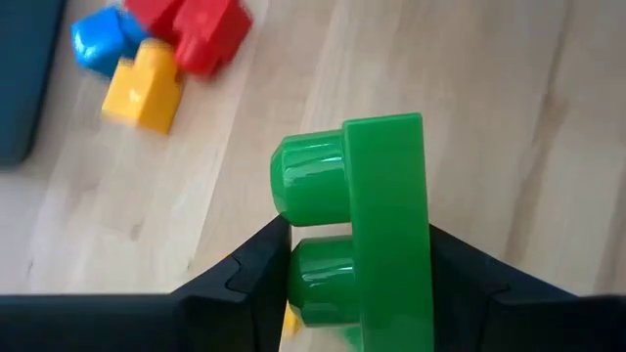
camera to the point at column 586, row 198 distance pls
I need it in centimeters. Return JSON.
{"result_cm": 17.5}
From the camera, how far is the small green block at column 377, row 230 in centimeters? Return JSON.
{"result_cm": 7.7}
The point at column 481, row 144 — depth in centimeters? Return JSON.
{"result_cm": 18.9}
Which has more distance from the camera: the point at column 150, row 298 or the point at column 170, row 167? Return JSON.
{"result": "point at column 170, row 167"}
Please compute the straight-line distance between the point at column 381, row 21 and the small green block at column 377, row 230. I need it in centimeters. Return JSON.
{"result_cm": 17.9}
I'd like the distance from the camera to the point at column 609, row 79. I need it in centimeters. Return JSON.
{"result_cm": 17.9}
camera to the point at column 381, row 21 distance pls
I need it in centimeters. Return JSON.
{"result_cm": 20.9}
Are the camera and the point at column 53, row 179 separated by more than 40 cm? Return JSON.
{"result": false}
